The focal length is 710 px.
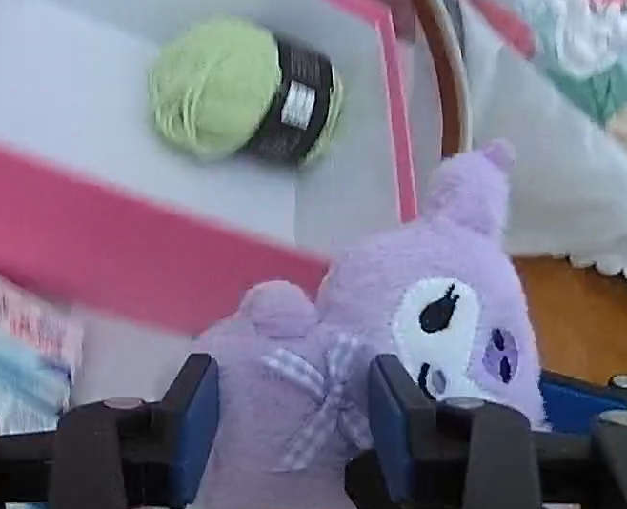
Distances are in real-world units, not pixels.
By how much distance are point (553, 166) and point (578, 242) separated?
0.089 m

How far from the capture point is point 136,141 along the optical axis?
0.411 meters

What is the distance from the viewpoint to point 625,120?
1.446ft

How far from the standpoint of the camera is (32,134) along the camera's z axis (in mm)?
371

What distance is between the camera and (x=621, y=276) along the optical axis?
70.6cm

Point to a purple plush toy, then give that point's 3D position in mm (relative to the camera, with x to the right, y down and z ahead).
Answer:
[435,286], at (29, 8, 165)

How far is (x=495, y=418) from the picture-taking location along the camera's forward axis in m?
0.098

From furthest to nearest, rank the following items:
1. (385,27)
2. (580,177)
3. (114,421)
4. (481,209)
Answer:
1. (580,177)
2. (385,27)
3. (481,209)
4. (114,421)

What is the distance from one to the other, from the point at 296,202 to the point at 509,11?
18.4cm

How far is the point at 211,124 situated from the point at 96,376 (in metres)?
0.155

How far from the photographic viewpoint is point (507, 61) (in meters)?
0.451

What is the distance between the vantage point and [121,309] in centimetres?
34.9

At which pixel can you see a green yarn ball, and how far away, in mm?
[227, 90], 389 mm

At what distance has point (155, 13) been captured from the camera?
0.427 metres

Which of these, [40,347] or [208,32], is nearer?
[40,347]

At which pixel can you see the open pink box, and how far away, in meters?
(56, 200), 0.265 meters

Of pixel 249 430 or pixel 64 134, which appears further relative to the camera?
pixel 64 134

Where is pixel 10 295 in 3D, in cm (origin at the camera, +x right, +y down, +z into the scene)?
(-13.7, 2.0, 30.4)

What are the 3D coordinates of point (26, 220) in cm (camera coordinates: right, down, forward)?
(-11.8, -1.3, 27.7)

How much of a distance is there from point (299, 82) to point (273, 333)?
28.9 cm
